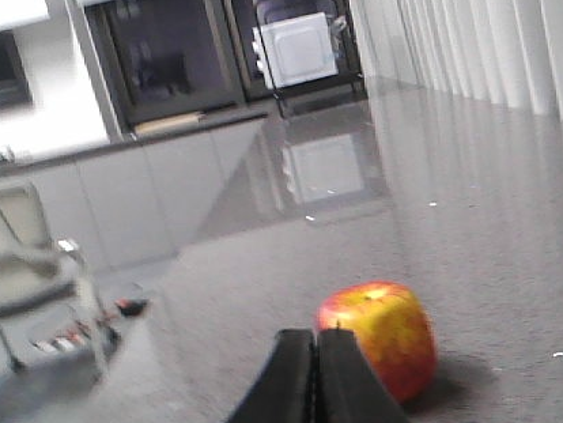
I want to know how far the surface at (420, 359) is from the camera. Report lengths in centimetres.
The distance between the lens and the surface at (420, 359) is 40.8 centimetres.
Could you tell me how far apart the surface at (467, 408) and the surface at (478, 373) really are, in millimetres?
Straight-line distance, the surface at (467, 408) to the surface at (478, 373): 42 millimetres.
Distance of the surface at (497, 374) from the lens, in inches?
The surface at (497, 374) is at a depth of 16.9 inches.
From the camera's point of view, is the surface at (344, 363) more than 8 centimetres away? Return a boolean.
True
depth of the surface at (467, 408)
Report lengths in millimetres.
In this image, the depth of the surface at (467, 408) is roughly 401 millimetres.
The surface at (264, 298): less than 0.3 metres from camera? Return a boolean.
False
